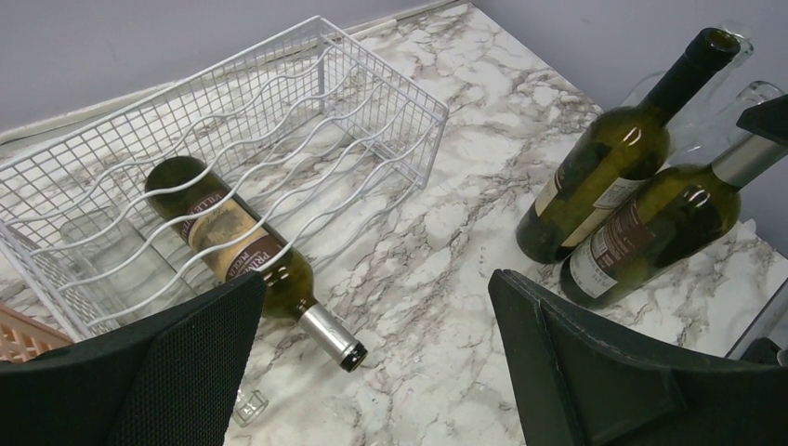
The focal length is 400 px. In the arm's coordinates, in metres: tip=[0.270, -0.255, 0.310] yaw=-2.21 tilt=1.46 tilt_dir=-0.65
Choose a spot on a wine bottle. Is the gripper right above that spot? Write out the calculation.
Wine bottle: pixel (679, 213)
Where the gripper would land: (347, 412)
Offset right in the image ~ 0.266 m
Offset up in the image ~ 0.129 m
Image right, in the arm's axes = (cos(yaw), sin(yaw)) = (cos(-2.21), sin(-2.21)) = (-0.597, -0.803)
Image up, in the arm's axes = (-sin(yaw), cos(yaw)) = (0.803, -0.597)
Move = offset right * image right + offset up * image up = 0.266 * (-0.597, -0.803) + 0.129 * (0.803, -0.597) = (-0.055, -0.291) m
Goal = tip + move = (0.270, -0.255) + (-0.055, -0.291) = (0.215, -0.546) m
Distance to move = sqrt((-0.055)**2 + (-0.291)**2) = 0.296 m
Lined up (within 0.02 m)? 0.296 >= 0.02, so no
